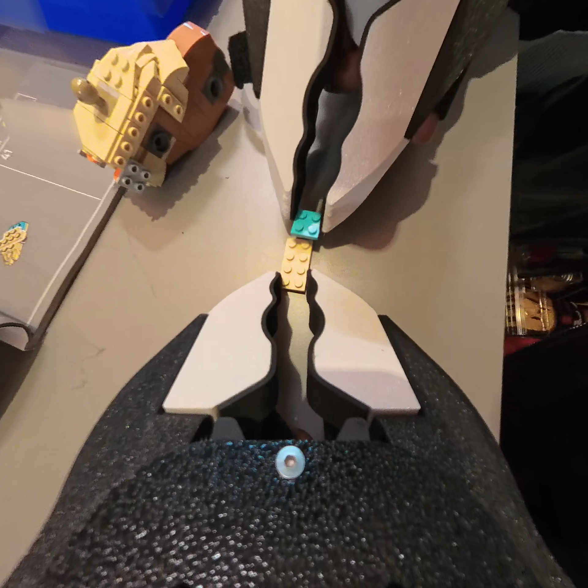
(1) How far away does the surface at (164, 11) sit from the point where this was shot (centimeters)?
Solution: 16.6
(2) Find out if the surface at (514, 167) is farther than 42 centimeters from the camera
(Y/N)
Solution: N.
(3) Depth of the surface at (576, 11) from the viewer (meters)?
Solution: 0.172
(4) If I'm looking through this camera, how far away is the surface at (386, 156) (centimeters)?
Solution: 10.6
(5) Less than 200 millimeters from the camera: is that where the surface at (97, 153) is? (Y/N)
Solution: Y.
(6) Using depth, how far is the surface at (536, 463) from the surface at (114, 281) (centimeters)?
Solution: 28.4
